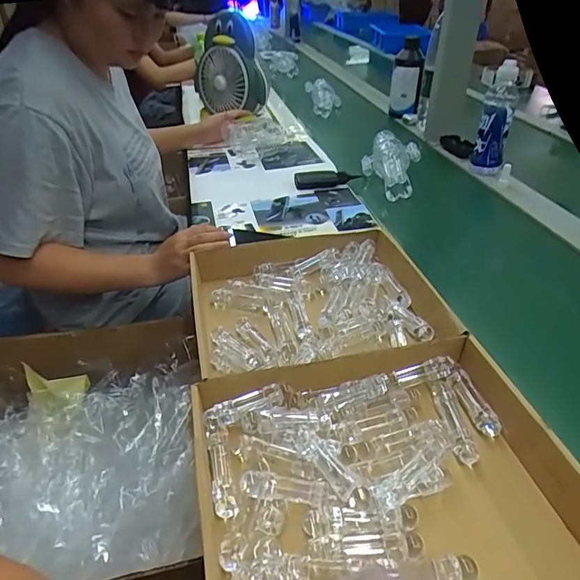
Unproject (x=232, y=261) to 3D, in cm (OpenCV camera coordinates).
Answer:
(-8.9, -4.4, 71.9)

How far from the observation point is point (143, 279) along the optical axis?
77.3 centimetres

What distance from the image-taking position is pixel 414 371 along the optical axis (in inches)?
20.65

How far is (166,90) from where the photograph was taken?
2112 mm

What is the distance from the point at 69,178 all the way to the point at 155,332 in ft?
0.953

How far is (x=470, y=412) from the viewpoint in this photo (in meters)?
0.492

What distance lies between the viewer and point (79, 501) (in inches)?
23.07

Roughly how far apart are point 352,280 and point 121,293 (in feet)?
1.563

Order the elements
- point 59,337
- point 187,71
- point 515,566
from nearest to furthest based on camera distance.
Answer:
point 515,566 → point 59,337 → point 187,71

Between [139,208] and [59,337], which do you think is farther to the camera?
[139,208]

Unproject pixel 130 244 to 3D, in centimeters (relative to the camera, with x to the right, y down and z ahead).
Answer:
(-32.3, -9.2, 93.7)

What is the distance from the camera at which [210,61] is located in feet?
4.743

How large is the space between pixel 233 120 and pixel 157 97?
106.6cm

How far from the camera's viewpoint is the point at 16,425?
0.655 metres

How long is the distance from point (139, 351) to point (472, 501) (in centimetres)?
59.7

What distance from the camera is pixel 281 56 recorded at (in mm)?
2284

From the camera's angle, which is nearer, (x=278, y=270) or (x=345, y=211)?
(x=278, y=270)

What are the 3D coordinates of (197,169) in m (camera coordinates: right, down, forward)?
(-0.226, -0.294, 1.133)

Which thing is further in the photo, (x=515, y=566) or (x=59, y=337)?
(x=59, y=337)

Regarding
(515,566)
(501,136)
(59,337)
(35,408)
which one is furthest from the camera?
(501,136)

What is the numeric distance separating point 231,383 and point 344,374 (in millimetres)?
124

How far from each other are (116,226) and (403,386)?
0.641m

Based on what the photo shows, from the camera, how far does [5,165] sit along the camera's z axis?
815 millimetres
